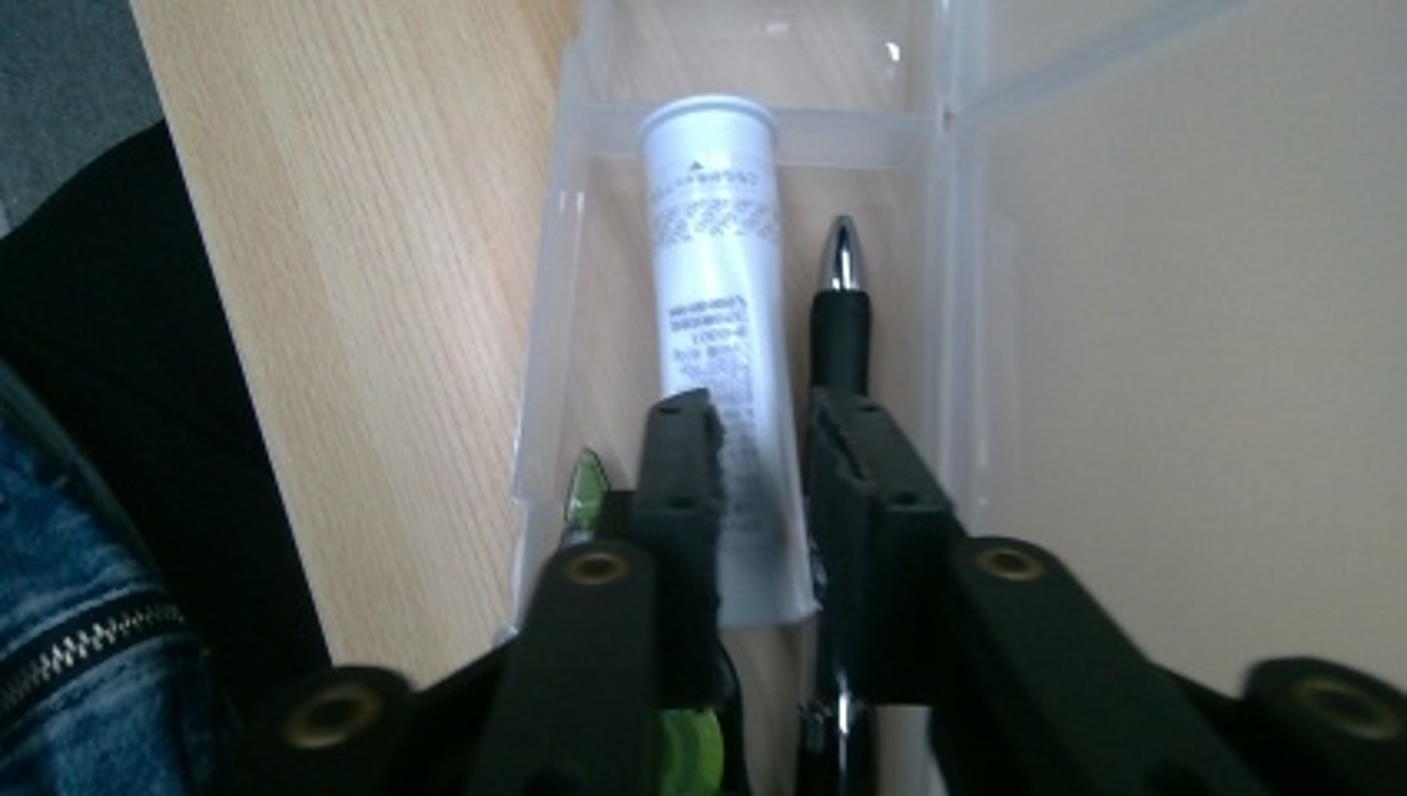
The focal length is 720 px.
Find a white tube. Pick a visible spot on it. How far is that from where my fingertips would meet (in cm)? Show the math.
Where the fingertips would meet: pixel (758, 453), depth ≈ 11.2 cm
White tube: pixel (705, 137), depth ≈ 12.1 cm
Forward = object depth - fingertip depth = 12.1 - 11.2 = 0.9 cm
Right of the fingertips ≈ -0.8 cm
Down from the fingertips ≈ -5.2 cm
Distance = sqrt(forward^2 + right^2 + down^2) = sqrt(0.9^2 + (-0.8)^2 + (-5.2)^2) = 5.3 cm
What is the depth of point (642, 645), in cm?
6.1
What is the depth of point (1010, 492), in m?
0.137
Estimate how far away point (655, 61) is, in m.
0.154
